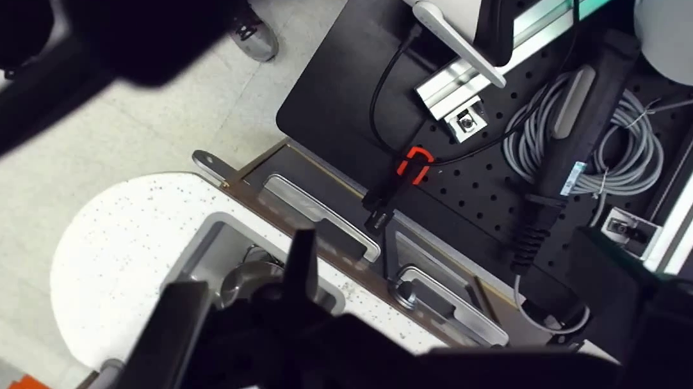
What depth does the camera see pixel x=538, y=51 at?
That's 495 mm.
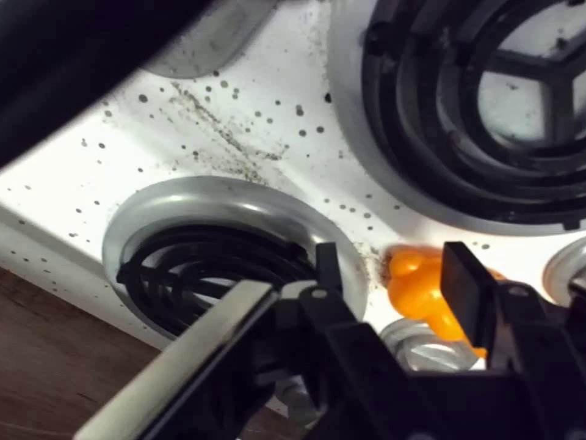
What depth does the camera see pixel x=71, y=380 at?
That's 268 mm.
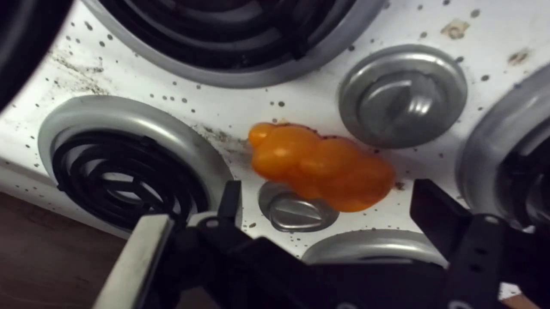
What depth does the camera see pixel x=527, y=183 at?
That's 146 mm.
